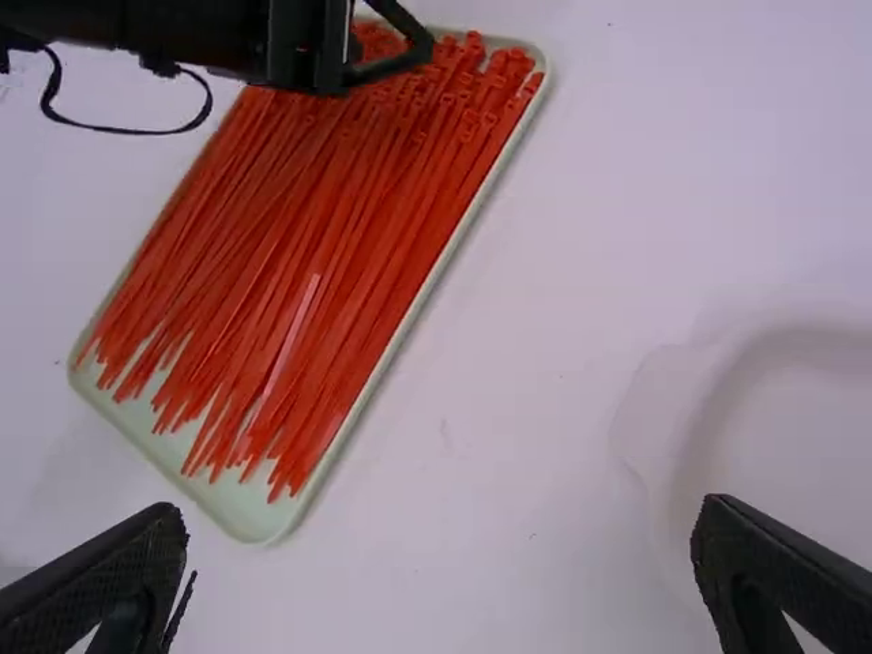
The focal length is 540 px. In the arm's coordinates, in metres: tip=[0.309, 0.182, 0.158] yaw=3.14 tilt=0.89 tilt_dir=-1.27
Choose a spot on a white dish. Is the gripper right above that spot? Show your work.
White dish: pixel (765, 394)
Where the gripper would land: (582, 540)
Error right in the image ≈ 0.092 m
Error up in the image ≈ 0.062 m
Image right, in the arm's axes = (cos(yaw), sin(yaw)) = (cos(3.14), sin(3.14)) = (-1.000, 0.002)
Image up, in the arm's axes = (-sin(yaw), cos(yaw)) = (-0.002, -1.000)
Move = error right × image right + error up × image up = 0.092 × (-1.000, 0.002) + 0.062 × (-0.002, -1.000) = (-0.092, -0.062) m
Target = tip + move = (0.309, 0.182) + (-0.092, -0.062) = (0.217, 0.120) m
Length of the move = √((-0.092)² + (-0.062)²) = 0.111 m
Lined up (within 0.02 m)? 0.111 ≥ 0.02, so no
